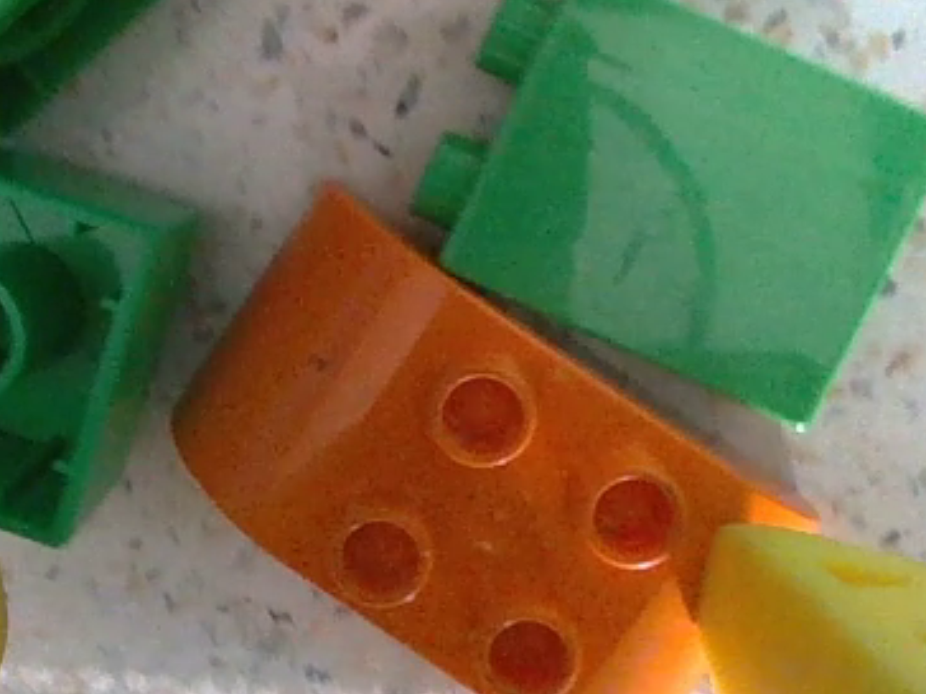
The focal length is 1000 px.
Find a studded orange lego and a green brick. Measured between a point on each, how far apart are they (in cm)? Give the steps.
Studded orange lego: at (410, 448), depth: about 9.3 cm
Green brick: at (698, 197), depth: about 9.2 cm
Difference across the image: about 3.5 cm
Depth difference = 9.3 - 9.2 = 0.1 cm
Total distance = sqrt(difference across the image^2 + depth difference^2) = sqrt(3.5^2 + 0.1^2) = 3.5 cm
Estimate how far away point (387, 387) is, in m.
0.093
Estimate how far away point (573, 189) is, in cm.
9.3
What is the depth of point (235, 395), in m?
0.100
